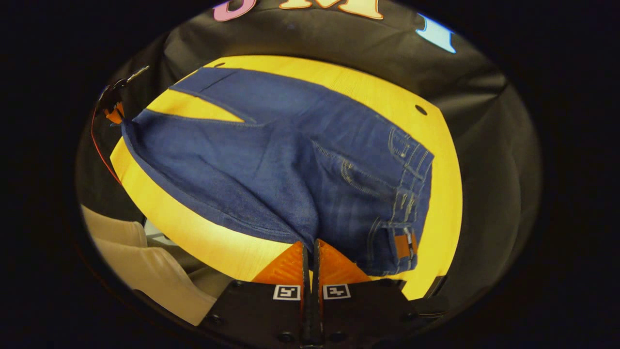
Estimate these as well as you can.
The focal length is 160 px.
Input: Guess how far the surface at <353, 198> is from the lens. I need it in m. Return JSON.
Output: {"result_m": 0.193}
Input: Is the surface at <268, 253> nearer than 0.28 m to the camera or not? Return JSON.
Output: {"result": true}
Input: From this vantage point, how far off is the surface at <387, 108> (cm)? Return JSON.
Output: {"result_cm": 32.2}
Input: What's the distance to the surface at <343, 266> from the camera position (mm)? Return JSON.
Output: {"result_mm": 90}
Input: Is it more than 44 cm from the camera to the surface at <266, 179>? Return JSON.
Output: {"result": false}
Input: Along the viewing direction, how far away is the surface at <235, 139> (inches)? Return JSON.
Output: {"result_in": 8.1}
